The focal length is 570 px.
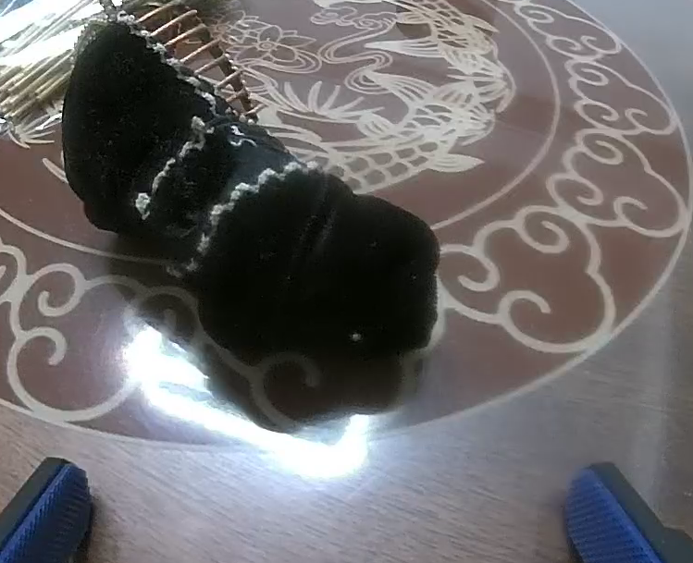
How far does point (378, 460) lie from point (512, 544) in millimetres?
32

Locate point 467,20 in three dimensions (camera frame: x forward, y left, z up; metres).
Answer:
(0.229, -0.054, 0.114)

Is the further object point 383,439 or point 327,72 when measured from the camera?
point 327,72

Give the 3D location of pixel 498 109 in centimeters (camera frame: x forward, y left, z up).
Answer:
(18.7, -5.3, 6.0)

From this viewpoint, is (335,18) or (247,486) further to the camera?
(335,18)

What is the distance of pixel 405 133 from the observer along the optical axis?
17.5cm

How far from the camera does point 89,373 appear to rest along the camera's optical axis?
0.395 ft

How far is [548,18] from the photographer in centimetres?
24.0

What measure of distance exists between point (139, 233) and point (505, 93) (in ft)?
0.459

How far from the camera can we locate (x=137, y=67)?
0.112 meters

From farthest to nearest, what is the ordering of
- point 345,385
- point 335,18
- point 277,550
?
1. point 335,18
2. point 345,385
3. point 277,550

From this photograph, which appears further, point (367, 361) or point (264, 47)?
point (264, 47)

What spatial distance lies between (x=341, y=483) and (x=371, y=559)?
0.017 m

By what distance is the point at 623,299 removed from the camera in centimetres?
13.9

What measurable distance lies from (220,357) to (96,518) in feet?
0.148

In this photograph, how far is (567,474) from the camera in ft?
0.361

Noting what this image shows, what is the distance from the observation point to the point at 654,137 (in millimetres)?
186

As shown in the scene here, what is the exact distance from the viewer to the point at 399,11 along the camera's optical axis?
0.754ft

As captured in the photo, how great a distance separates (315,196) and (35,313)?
0.080 m

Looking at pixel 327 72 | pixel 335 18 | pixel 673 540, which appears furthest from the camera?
pixel 335 18

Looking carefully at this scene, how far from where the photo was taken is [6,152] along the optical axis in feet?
0.546

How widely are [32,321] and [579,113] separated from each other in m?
0.189

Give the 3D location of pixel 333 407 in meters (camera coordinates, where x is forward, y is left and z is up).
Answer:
(0.119, 0.003, -0.027)
